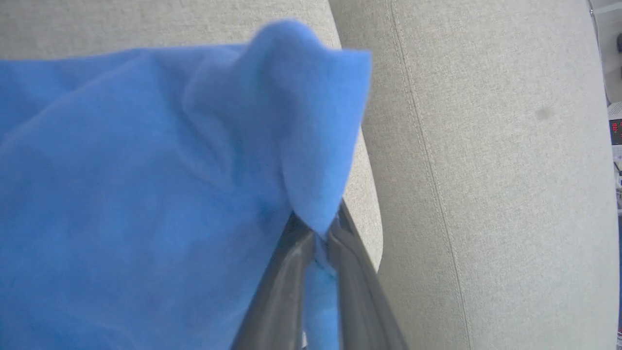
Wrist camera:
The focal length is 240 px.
Point <441, 127> is how far from the camera in meters? Round it.

0.27 meters

Give the depth of point <403, 113> relative to the camera. Answer in meters. Round it.

0.26 meters

Taking depth into account, what's the distance between point <377, 15> and point <403, 113> in meters? Round it.

0.10 meters

What is the direct line distance between point <397, 254> and point <433, 47> in meters? Round it.

0.24 meters

